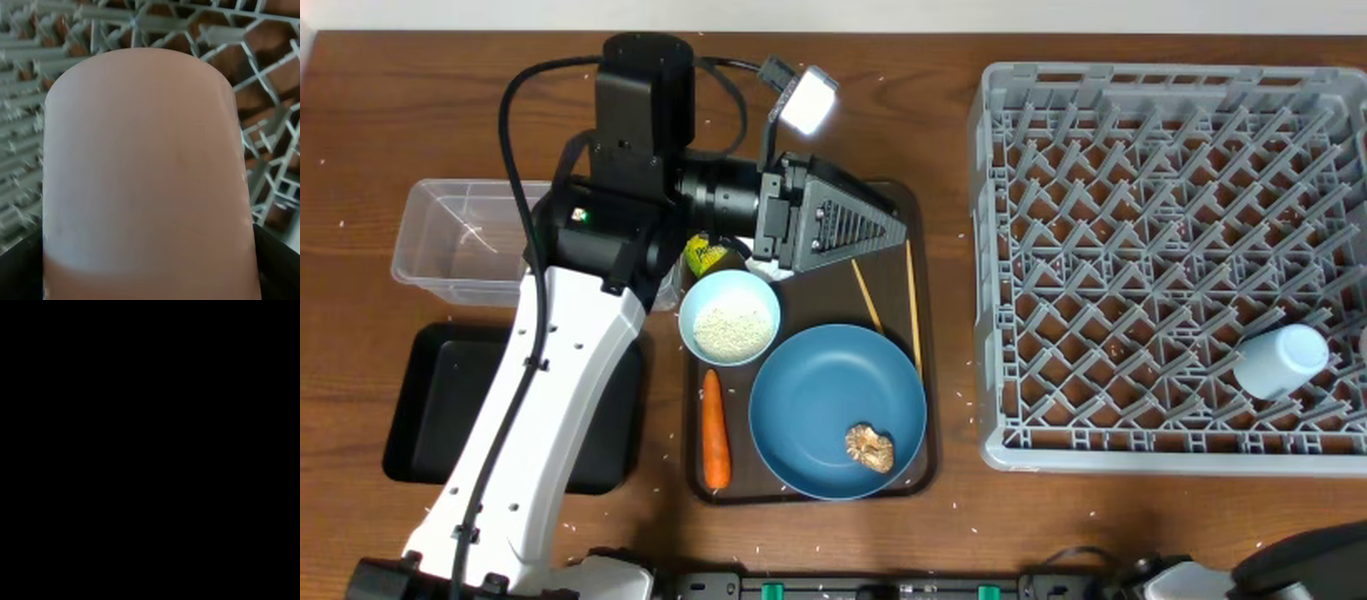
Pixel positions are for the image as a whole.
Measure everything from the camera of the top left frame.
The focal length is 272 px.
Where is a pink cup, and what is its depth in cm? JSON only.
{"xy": [147, 167], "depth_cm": 6.8}
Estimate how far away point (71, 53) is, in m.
0.326
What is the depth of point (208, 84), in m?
0.082
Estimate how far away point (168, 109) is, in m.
0.071
